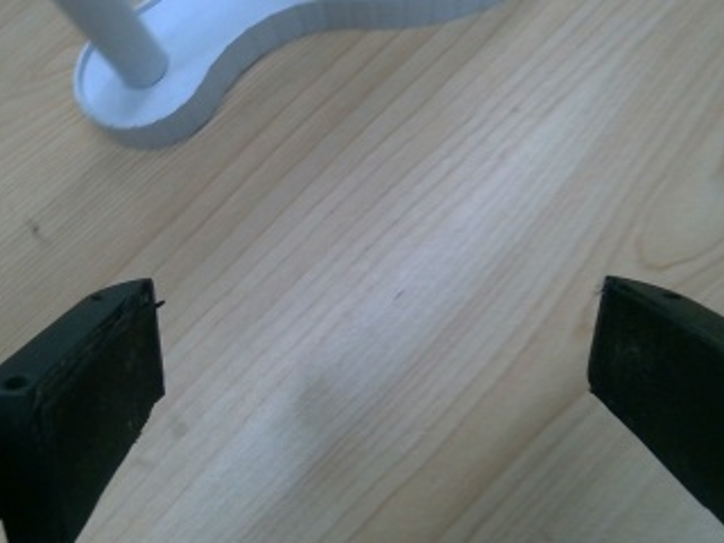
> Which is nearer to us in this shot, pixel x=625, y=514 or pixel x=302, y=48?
Pixel x=625, y=514 is nearer.
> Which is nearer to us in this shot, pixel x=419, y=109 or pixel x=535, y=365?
Pixel x=535, y=365 is nearer.
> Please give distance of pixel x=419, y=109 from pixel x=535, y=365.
The distance is about 9.8 centimeters.
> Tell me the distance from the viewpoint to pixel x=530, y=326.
It's about 15.8 centimeters away.
